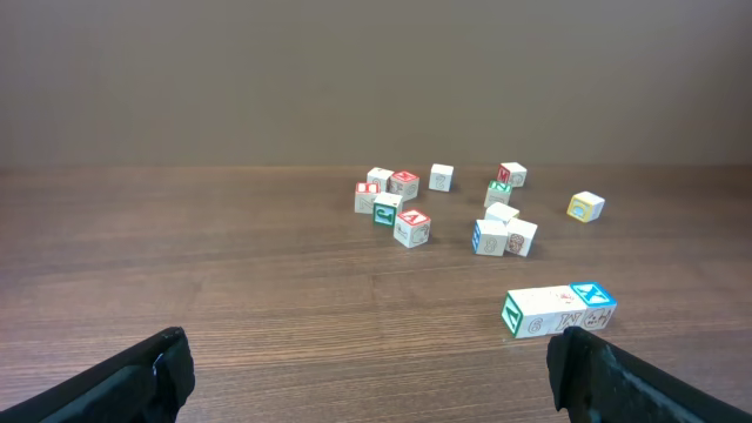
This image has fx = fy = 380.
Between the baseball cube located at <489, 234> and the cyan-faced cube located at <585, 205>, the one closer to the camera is the baseball cube.
